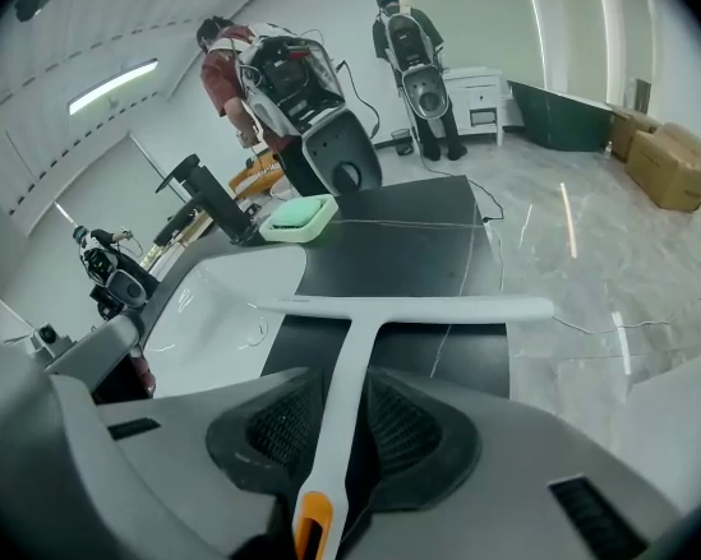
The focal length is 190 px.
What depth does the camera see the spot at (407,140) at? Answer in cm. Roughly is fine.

199 centimetres

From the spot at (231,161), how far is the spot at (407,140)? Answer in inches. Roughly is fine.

129 inches

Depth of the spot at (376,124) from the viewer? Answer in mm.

2171 millimetres

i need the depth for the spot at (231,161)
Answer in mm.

3016 millimetres

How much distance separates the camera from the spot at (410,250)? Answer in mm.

187 millimetres

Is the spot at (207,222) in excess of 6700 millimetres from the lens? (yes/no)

No

